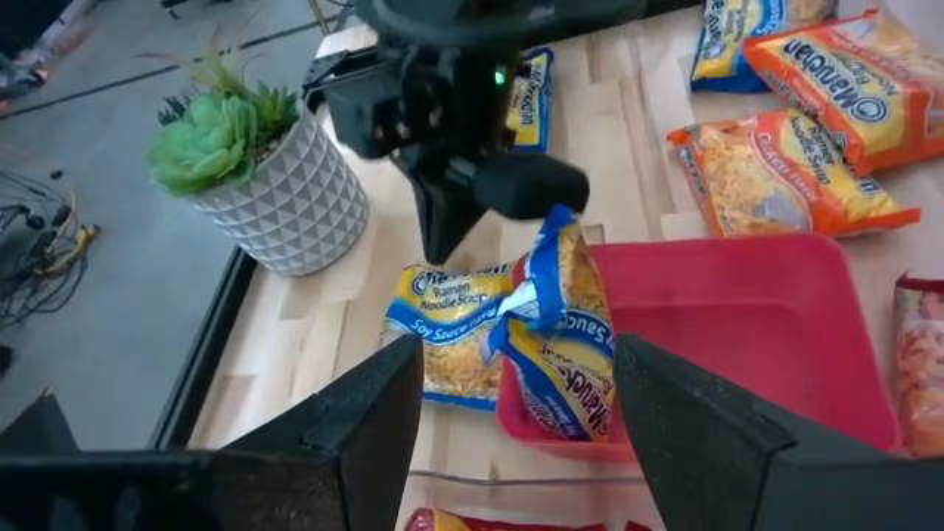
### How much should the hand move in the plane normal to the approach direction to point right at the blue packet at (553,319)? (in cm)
right by 2.6 cm, down by 4.3 cm

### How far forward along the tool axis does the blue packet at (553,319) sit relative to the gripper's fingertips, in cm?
10.7 cm

